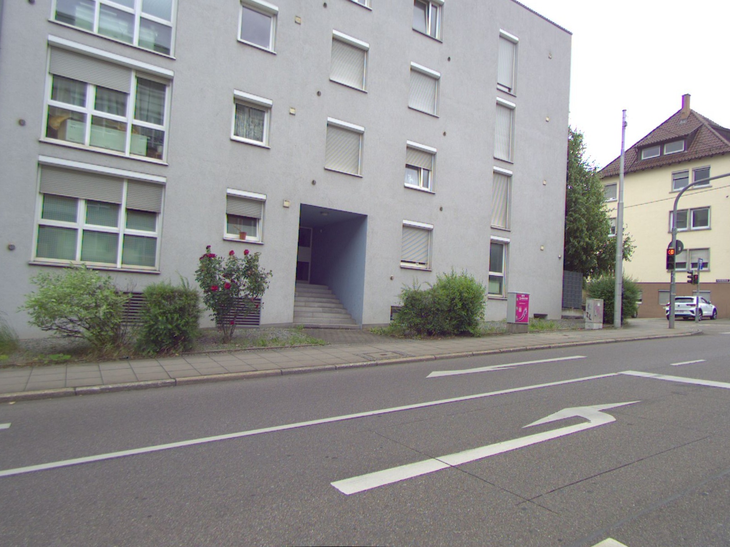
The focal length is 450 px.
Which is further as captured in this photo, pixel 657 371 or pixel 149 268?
pixel 149 268

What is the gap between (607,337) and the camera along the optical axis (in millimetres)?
14380

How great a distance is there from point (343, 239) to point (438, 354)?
6869 millimetres

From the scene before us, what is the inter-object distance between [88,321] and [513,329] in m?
12.0

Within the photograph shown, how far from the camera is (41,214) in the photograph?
10224 mm

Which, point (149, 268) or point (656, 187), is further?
point (656, 187)

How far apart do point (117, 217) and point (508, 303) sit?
38.8ft

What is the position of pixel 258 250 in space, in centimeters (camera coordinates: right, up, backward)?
(-309, 63, -1293)

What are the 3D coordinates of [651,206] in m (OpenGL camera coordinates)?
(22.34, 5.06, -36.49)

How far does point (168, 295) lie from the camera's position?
366 inches

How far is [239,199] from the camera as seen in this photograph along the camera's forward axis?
41.9 feet

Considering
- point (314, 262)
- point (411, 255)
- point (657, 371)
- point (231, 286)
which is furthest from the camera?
point (314, 262)

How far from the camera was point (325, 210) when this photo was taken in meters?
15.1

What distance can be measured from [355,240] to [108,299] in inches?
334

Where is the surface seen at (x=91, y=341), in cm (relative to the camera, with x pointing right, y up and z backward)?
(-540, -129, -859)

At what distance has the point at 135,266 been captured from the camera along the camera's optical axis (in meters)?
11.3

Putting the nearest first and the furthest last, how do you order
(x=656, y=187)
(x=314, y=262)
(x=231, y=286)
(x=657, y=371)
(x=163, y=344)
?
(x=657, y=371) → (x=163, y=344) → (x=231, y=286) → (x=314, y=262) → (x=656, y=187)

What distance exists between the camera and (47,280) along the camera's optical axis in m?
8.72

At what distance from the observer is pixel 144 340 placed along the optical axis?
8.92m

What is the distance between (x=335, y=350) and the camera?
1003 cm

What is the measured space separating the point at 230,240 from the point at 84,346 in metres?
4.73

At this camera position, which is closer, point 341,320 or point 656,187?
point 341,320

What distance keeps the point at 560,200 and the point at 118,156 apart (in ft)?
59.4
